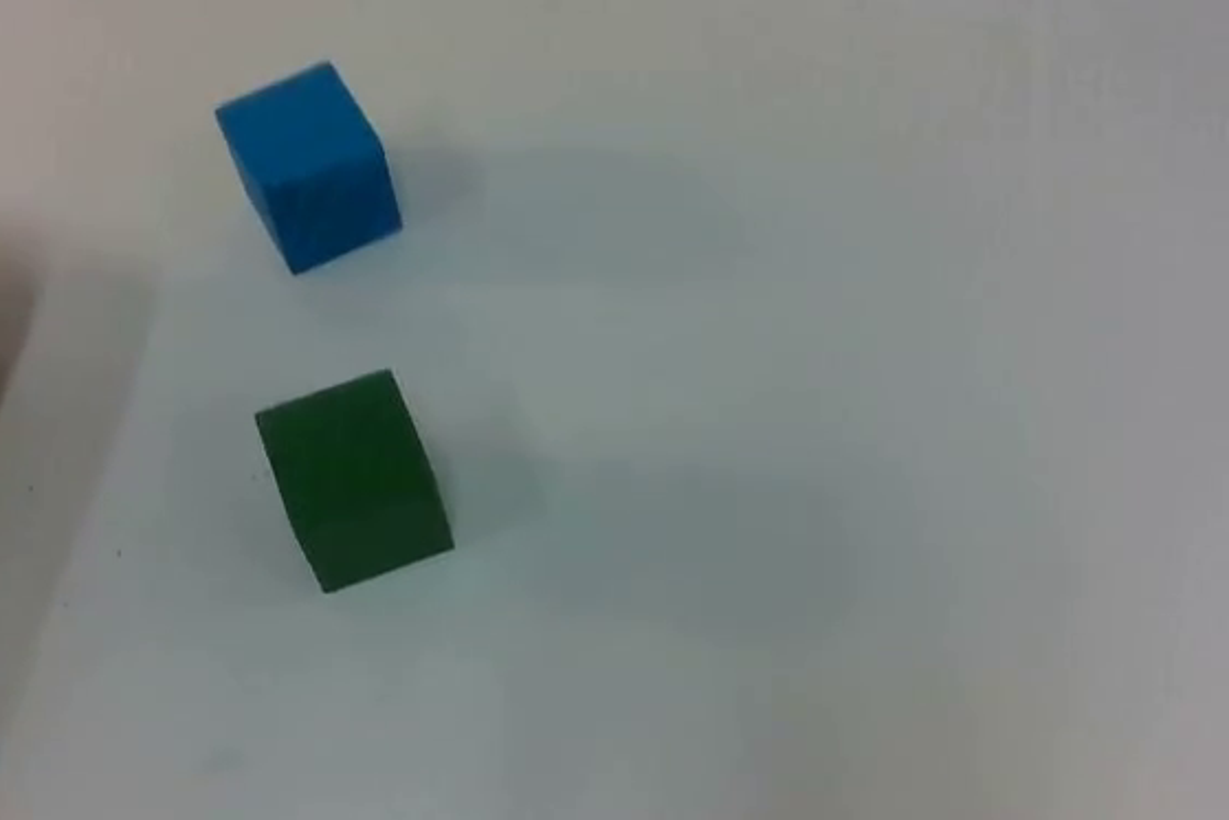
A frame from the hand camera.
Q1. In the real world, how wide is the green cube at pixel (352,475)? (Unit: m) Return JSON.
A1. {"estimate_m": 0.049}

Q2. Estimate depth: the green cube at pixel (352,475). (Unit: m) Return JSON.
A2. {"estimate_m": 0.433}

